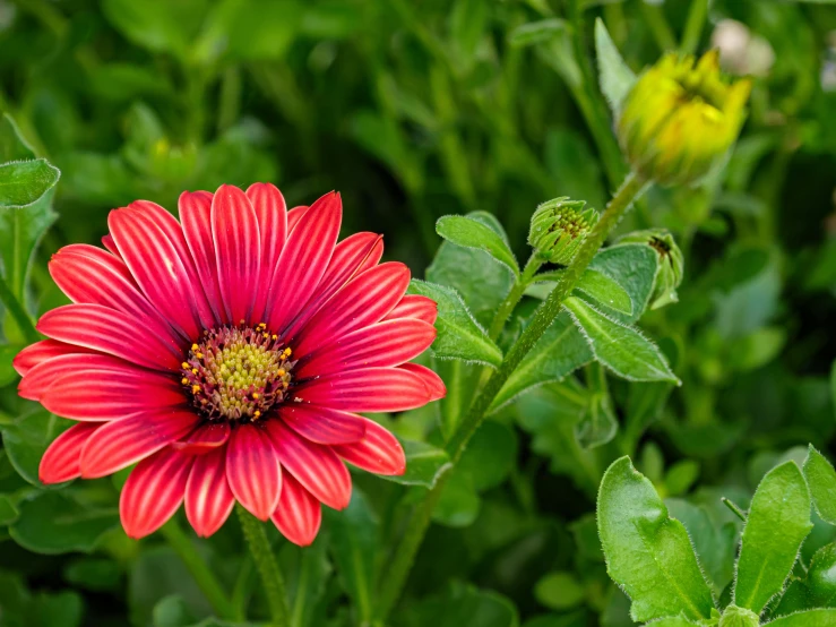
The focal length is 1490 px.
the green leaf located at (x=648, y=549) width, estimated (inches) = 0.5
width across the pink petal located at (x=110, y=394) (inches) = 0.3
